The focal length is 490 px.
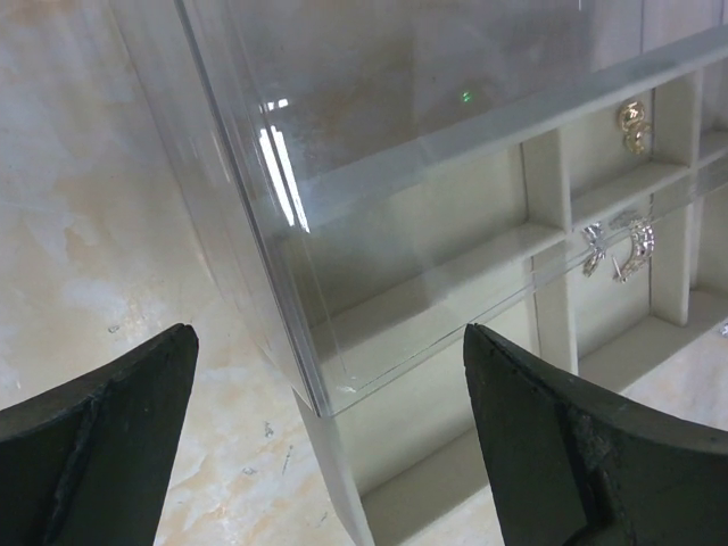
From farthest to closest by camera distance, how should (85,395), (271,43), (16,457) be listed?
(271,43) → (85,395) → (16,457)

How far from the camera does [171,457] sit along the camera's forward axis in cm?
12.4

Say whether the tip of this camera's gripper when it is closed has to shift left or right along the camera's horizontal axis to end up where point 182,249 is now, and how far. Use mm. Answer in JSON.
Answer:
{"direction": "left", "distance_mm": 67}

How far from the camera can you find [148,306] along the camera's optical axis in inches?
8.07

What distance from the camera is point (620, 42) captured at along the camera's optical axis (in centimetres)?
30.1

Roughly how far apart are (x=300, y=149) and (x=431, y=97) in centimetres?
7.4

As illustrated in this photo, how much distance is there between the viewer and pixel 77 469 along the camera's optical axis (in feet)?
0.252

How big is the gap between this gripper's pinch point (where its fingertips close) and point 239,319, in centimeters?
9.3

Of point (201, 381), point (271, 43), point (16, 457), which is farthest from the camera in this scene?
point (201, 381)

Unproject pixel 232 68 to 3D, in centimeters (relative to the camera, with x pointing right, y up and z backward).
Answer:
(-5.3, 8.2, -19.4)

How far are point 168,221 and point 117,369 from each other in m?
0.110

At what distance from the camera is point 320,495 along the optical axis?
11.38 inches

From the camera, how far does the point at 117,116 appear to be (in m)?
0.178

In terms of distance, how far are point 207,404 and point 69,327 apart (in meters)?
0.074

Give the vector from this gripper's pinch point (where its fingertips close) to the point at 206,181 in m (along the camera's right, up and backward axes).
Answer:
(-0.055, 0.058, -0.053)

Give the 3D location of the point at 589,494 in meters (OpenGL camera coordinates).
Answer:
(0.036, -0.035, -0.080)

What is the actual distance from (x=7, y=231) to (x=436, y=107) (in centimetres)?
19.7

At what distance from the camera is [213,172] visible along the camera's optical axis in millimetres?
202

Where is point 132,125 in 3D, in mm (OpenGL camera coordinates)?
(-89, 57, -182)

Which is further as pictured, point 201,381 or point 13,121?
point 201,381

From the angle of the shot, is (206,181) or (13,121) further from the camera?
(206,181)

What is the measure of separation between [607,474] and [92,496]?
0.084 m

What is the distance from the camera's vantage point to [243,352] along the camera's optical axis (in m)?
0.235

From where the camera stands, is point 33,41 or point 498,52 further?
point 498,52

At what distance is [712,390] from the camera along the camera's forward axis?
0.513m

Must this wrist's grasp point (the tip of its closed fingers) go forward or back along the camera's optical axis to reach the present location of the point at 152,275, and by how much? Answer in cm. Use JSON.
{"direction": "forward", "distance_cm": 5.4}

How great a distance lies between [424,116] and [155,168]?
13.2cm
